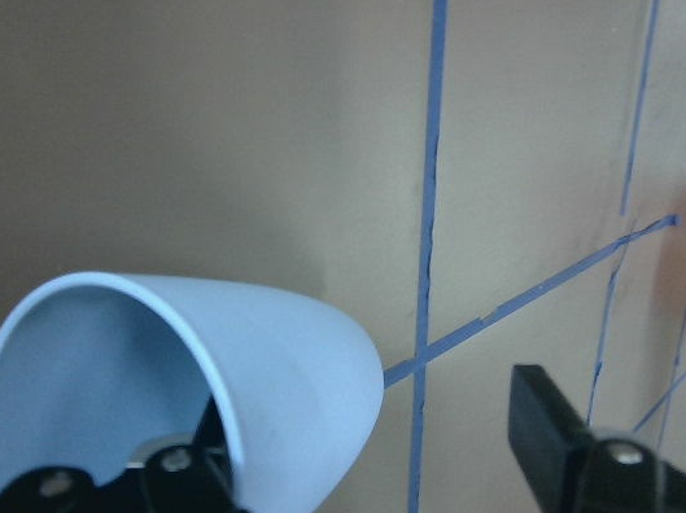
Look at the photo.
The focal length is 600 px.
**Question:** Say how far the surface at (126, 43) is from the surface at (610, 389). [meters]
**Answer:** approx. 0.564 meters

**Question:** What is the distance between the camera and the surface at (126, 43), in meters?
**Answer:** approx. 0.168 meters

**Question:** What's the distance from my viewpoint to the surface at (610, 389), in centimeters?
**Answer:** approx. 59.2 centimeters

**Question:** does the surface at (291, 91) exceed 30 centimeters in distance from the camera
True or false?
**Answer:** false

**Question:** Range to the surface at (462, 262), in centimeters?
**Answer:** approx. 33.8 centimeters

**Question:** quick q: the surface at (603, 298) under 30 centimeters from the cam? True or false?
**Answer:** false

